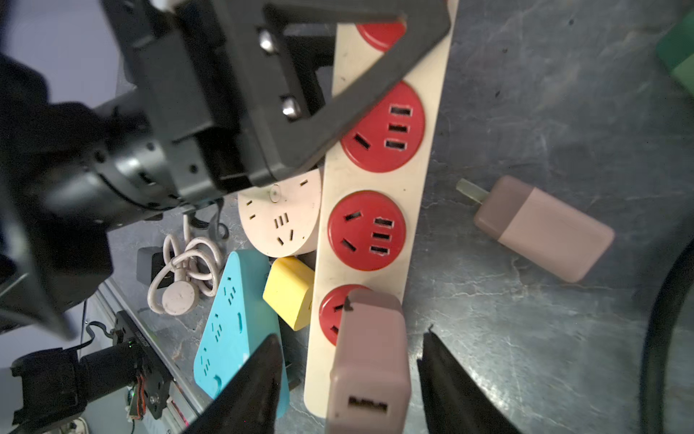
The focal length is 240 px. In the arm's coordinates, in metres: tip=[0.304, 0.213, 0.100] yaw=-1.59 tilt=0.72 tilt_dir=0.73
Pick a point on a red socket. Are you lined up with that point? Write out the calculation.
Red socket: at (367, 232)
Going straight down, the gripper lands at: (415, 293)
Error right in the image ≈ 0.001 m
Error up in the image ≈ 0.042 m
Image right, in the arm's axes = (cos(yaw), sin(yaw)) = (cos(-1.59), sin(-1.59)) = (-0.019, -1.000)
Image up, in the arm's axes = (-sin(yaw), cos(yaw)) = (1.000, -0.019)
Move = error right × image right + error up × image up = 0.001 × (-0.019, -1.000) + 0.042 × (1.000, -0.019) = (0.042, -0.002) m
New position = tip + move = (0.304, 0.213) + (0.042, -0.002) = (0.346, 0.211) m
Distance to move = √(0.042² + (-0.002)²) = 0.042 m
Lined up (within 0.02 m)? 0.042 ≥ 0.02, so no
